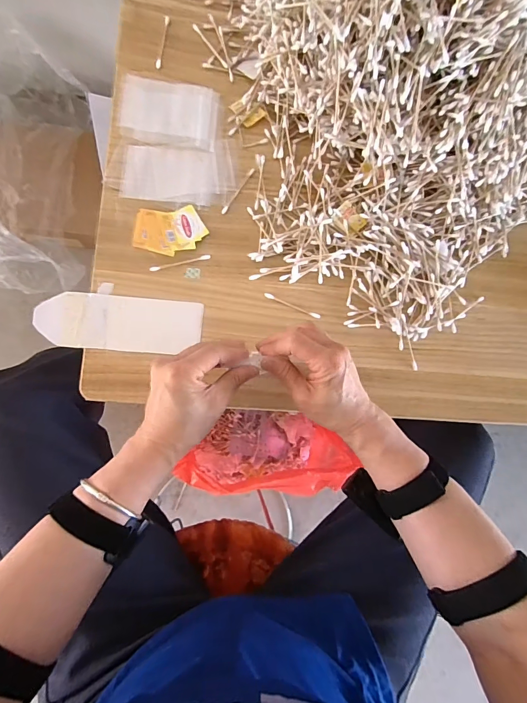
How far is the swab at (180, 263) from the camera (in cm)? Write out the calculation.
Edges: (149, 270), (210, 256)
True size ≈ 8.0 cm
Size in pixels = √((210 − 149)² + (270 − 256)²) = 63 px
Focal length ≈ 360 px
Depth = focal length × true size / size in pixels = 360 × 8.0 / 63 = 45.7 cm
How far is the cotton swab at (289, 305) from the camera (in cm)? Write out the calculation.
Edges: (264, 294), (320, 318)
True size ≈ 7.9 cm
Size in pixels = √((320 − 264)² + (318 − 294)²) = 61 px
Depth = focal length × true size / size in pixels = 360 × 7.9 / 61 = 46.6 cm
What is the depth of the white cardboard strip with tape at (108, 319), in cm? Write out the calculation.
Edges: (33, 317), (202, 329)
True size ≈ 21.1 cm
Size in pixels = √((202 − 33)² + (329 − 317)²) = 169 px
Depth = focal length × true size / size in pixels = 360 × 21.1 / 169 = 44.9 cm
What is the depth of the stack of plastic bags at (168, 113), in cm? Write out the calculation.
Edges: (119, 106), (218, 122)
True size ≈ 13.1 cm
Size in pixels = √((218 − 119)² + (122 − 106)²) = 100 px
Depth = focal length × true size / size in pixels = 360 × 13.1 / 100 = 47.2 cm
